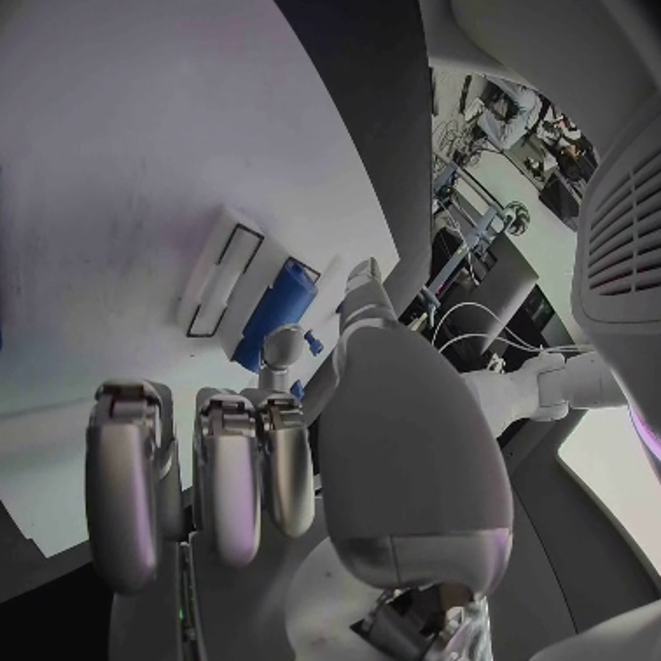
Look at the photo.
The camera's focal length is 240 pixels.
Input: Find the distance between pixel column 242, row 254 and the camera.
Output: Measured from the camera, pixel column 242, row 254 is 10.6 cm away.
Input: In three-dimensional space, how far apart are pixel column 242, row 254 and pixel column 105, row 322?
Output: In the real scene, pixel column 242, row 254 and pixel column 105, row 322 are separated by 7.0 cm, point to point.
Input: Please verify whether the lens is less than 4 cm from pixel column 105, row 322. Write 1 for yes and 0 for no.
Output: 0
